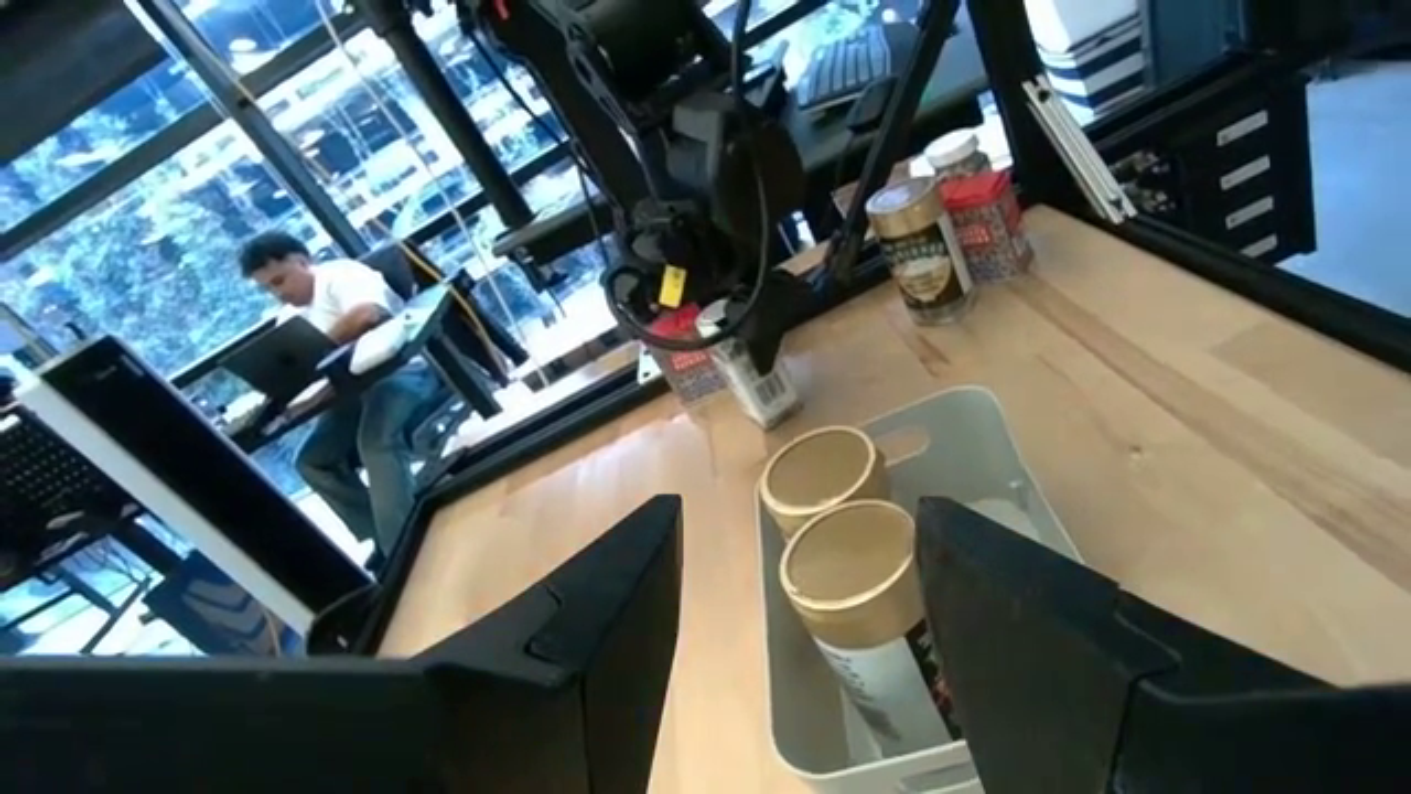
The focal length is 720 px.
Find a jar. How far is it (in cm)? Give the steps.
Location: (909, 219)
Opposite edges: (895, 183), (948, 321)
Apparent span = sqrt((948 - 895)^2 + (321 - 183)^2) = 148 px
Real span ≈ 11.9 cm
Depth = focal length * real span / apparent span = 720 * 11.9 / 148 = 57.9 cm
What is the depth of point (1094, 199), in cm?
60.1
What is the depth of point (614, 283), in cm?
48.5
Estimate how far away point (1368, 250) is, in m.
1.38
